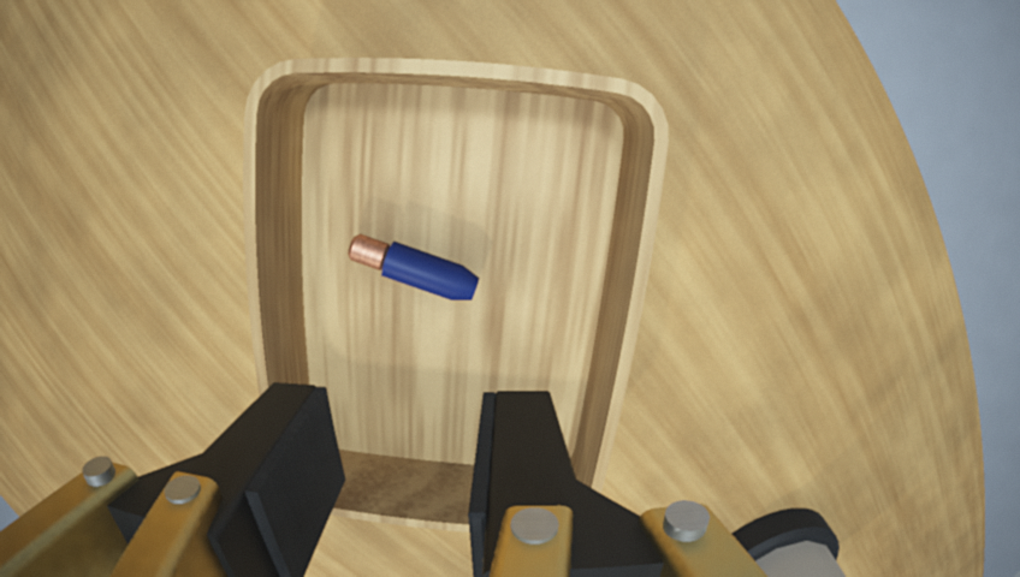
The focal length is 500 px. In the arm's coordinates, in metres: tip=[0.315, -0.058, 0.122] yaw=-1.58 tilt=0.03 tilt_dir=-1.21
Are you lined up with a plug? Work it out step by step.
Plug: pixel (415, 268)
Spot straight below the gripper: (458, 274)
Gap right in the image ≈ -0.014 m
Gap up in the image ≈ 0.003 m
Image right, in the arm's axes = (cos(yaw), sin(yaw)) = (cos(-1.58), sin(-1.58)) = (-0.009, -1.000)
Image up, in the arm's axes = (-sin(yaw), cos(yaw)) = (1.000, -0.009)
Move = gap right · image right + gap up · image up = -0.014 · (-0.009, -1.000) + 0.003 · (1.000, -0.009) = (0.003, 0.014) m
Goal = tip + move = (0.315, -0.058) + (0.003, 0.014) = (0.318, -0.044) m
Distance to move = √(0.003² + 0.014²) = 0.014 m
Lined up (within 0.02 m)? 0.014 < 0.02, so yes
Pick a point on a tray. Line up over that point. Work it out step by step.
Tray: pixel (472, 204)
Spot straight below the gripper: (458, 274)
Gap right in the image ≈ 0.005 m
Gap up in the image ≈ 0.022 m
Image right, in the arm's axes = (cos(yaw), sin(yaw)) = (cos(-1.58), sin(-1.58)) = (-0.009, -1.000)
Image up, in the arm's axes = (-sin(yaw), cos(yaw)) = (1.000, -0.009)
Move = gap right · image right + gap up · image up = 0.005 · (-0.009, -1.000) + 0.022 · (1.000, -0.009) = (0.022, -0.005) m
Goal = tip + move = (0.315, -0.058) + (0.022, -0.005) = (0.337, -0.063) m
Distance to move = √(0.022² + (-0.005)²) = 0.023 m
Lined up before moving (within 0.02 m)? 0.023 ≥ 0.02, so no
